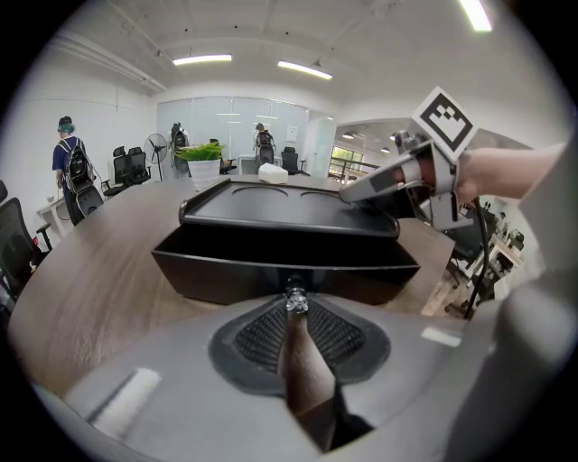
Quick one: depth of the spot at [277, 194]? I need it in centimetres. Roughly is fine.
20 cm
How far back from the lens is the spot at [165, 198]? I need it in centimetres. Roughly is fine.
32 cm
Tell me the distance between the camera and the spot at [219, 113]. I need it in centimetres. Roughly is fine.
263 cm
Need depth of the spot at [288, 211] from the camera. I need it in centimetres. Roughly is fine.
15 cm
